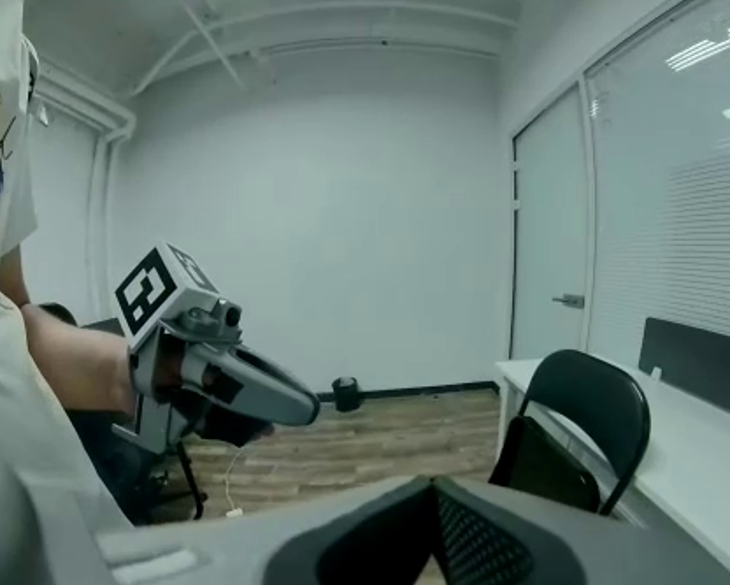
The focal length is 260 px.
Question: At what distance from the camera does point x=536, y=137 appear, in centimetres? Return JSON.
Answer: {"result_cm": 160.3}

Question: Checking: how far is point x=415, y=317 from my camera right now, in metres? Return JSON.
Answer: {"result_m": 2.269}

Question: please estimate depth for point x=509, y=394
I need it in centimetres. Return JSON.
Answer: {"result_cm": 94.5}

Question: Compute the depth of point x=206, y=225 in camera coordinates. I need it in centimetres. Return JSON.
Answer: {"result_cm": 239.5}

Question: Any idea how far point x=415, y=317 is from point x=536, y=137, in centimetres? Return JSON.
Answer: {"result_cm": 171.5}

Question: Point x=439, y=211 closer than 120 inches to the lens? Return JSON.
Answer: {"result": true}

